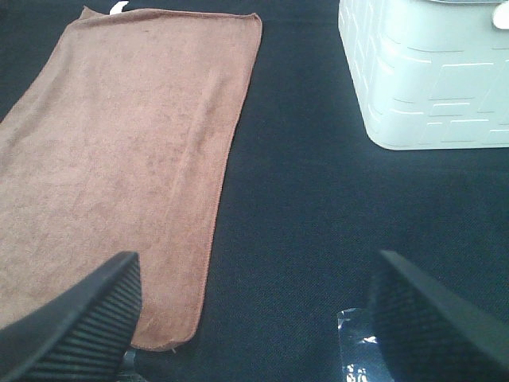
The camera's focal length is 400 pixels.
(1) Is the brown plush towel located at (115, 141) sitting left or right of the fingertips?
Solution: Left.
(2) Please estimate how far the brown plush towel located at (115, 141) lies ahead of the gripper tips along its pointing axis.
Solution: 14.7 in.
